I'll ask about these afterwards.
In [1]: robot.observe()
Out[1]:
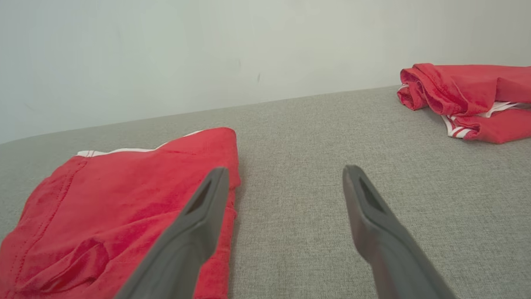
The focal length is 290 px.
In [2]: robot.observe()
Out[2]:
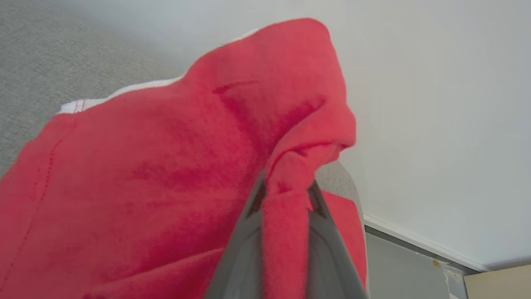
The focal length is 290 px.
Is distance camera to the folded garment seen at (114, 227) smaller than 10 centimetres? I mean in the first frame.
No
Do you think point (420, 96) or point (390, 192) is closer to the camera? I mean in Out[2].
Point (420, 96)
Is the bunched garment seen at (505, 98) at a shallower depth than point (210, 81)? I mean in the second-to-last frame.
Yes
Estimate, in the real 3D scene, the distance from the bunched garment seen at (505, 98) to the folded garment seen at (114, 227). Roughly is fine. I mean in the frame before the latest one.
38 centimetres
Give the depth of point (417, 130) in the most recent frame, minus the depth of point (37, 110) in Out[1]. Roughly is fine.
-31 centimetres
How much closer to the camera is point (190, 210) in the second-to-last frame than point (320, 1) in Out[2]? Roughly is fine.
24 centimetres
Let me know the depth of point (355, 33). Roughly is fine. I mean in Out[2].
35 centimetres
